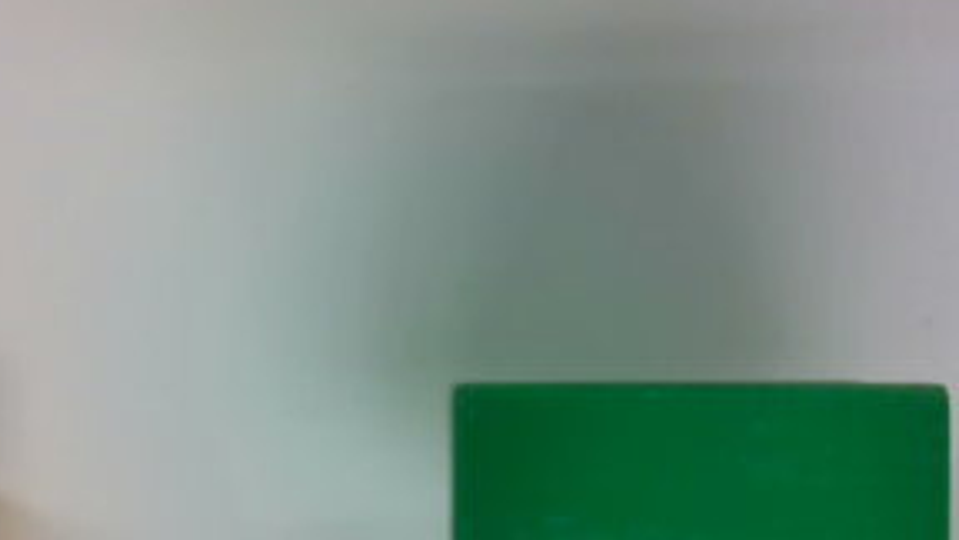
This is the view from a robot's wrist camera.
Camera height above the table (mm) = 196
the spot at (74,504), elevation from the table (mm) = 0
